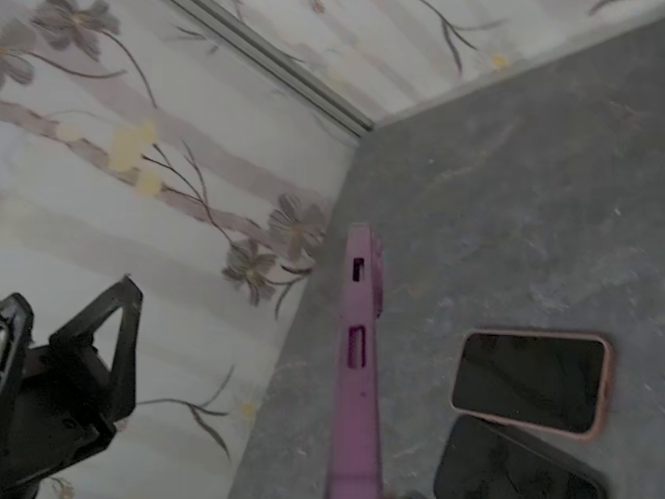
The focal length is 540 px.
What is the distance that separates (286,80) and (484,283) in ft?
1.696

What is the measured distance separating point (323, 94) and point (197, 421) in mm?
532

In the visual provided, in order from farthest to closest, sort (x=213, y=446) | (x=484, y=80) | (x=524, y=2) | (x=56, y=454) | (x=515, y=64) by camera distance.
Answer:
(x=213, y=446)
(x=484, y=80)
(x=515, y=64)
(x=524, y=2)
(x=56, y=454)

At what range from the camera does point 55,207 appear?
0.749m

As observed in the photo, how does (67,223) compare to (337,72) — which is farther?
(337,72)

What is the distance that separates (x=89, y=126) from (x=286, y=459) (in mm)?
503

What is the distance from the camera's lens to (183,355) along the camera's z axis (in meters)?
0.829

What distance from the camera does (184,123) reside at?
0.838 metres

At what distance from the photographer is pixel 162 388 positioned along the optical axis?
2.665ft

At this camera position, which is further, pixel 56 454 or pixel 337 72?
pixel 337 72

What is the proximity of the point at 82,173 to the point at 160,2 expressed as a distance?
268 millimetres

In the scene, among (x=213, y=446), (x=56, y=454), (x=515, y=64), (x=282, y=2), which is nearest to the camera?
(x=56, y=454)

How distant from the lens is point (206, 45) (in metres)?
0.857

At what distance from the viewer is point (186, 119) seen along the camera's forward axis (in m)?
0.840

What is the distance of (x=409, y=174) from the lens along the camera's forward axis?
76.3 centimetres

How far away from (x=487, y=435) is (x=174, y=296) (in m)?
0.520

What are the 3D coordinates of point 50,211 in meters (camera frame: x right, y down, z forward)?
(-0.376, -0.048, 0.746)

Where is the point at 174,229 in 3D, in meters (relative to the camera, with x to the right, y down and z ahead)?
(-0.234, -0.029, 0.828)

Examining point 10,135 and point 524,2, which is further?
point 10,135

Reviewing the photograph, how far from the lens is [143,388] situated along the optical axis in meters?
0.800

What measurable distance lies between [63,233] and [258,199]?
0.288m

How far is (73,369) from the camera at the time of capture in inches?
13.55

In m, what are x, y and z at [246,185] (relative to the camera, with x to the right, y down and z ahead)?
(-0.136, -0.098, 0.887)
